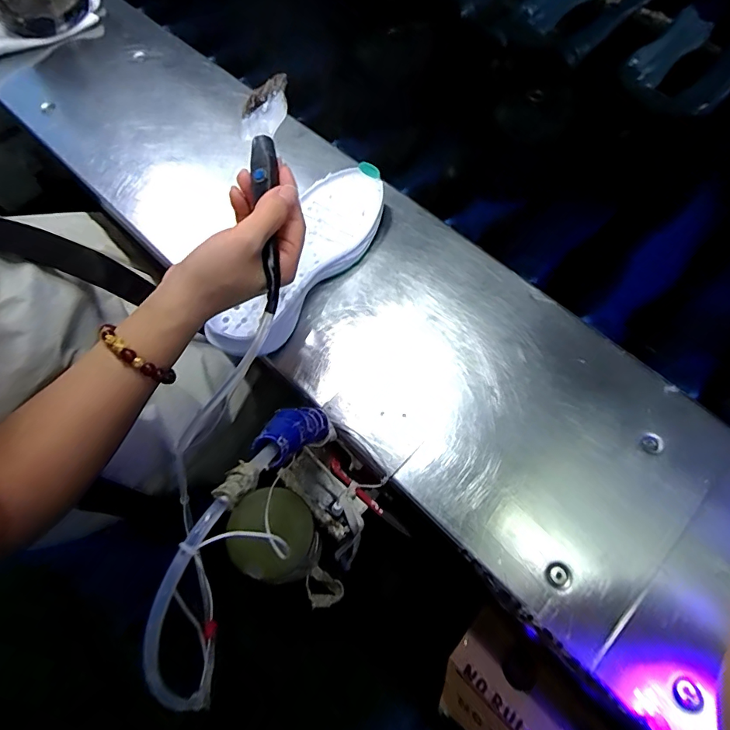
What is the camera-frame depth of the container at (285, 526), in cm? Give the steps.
Edge pixels: (277, 486), (277, 584)
Actual size across the view: about 8.7 cm
Size in the image = 584 - 486 = 98 px
Focal length: about 450 px
Depth = focal length * actual size / size in the image = 450 * 8.7 / 98 = 39.9 cm
